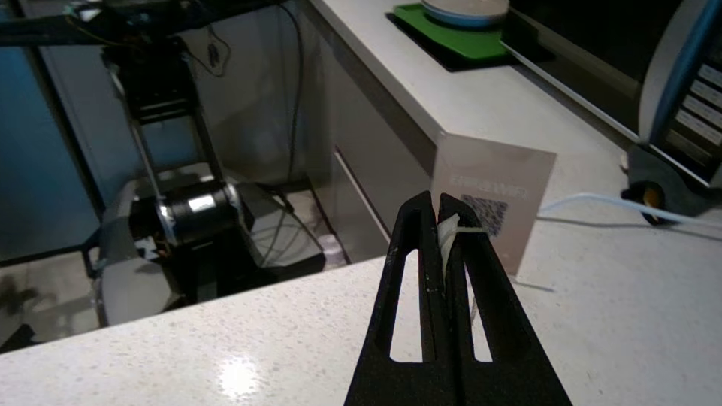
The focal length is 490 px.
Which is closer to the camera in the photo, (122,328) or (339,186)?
(122,328)

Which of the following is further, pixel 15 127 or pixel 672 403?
pixel 15 127

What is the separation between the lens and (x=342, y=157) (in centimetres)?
135.6

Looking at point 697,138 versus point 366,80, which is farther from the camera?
point 366,80

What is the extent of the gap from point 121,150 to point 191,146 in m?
0.200

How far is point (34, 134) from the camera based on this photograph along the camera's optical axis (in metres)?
1.331

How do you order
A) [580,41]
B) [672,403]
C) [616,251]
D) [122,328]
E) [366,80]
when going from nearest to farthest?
[672,403]
[122,328]
[616,251]
[580,41]
[366,80]

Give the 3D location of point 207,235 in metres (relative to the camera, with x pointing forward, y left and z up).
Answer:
(1.147, 0.351, -0.077)

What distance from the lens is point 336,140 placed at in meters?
1.348

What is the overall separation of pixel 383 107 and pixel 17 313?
122.8 cm

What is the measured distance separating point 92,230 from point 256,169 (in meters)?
0.541

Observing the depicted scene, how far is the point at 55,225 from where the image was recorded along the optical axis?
5.012 ft

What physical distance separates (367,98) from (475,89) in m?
0.287

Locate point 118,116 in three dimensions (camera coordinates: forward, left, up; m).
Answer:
(1.392, 0.659, 0.235)

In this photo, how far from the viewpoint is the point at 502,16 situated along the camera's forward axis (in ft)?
3.198

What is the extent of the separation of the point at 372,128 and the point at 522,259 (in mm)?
644

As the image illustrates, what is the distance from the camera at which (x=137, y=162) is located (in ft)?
4.918

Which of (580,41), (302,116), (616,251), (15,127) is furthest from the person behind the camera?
(302,116)

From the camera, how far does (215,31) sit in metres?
1.369

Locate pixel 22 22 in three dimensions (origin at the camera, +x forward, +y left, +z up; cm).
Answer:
(98.3, 63.7, 33.9)

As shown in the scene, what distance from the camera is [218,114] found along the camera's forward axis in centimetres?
152.4

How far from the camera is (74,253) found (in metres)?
1.594

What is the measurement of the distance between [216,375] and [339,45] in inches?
35.76
